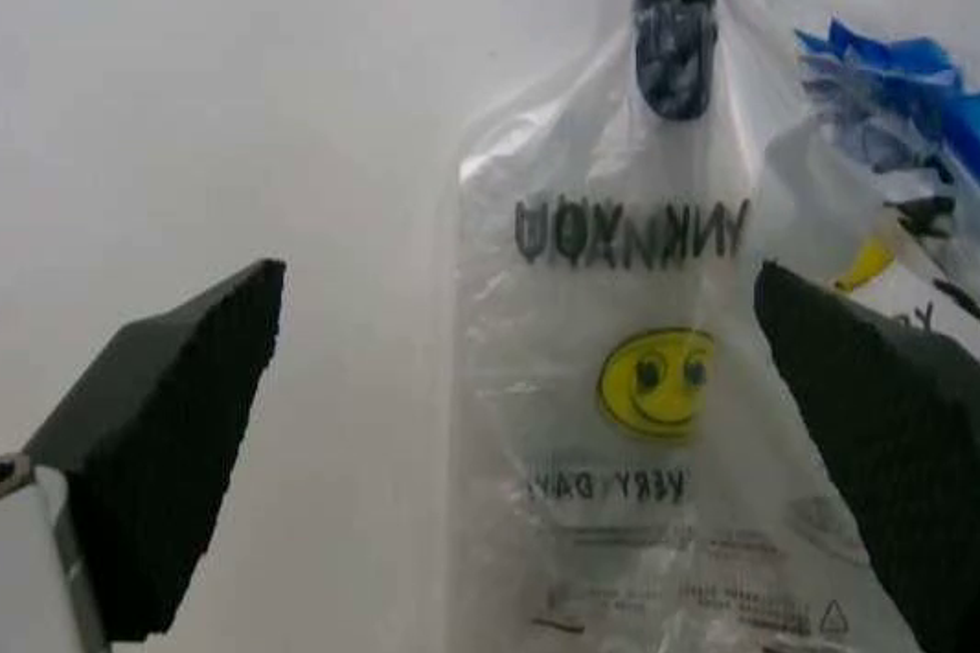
distance between the smiley bag at x=651, y=523 and the yellow smiley at x=651, y=378: 8.0 cm.
the smiley bag depth from viewpoint: 44.2 cm.
the yellow smiley aperture needed: 7.7 cm.
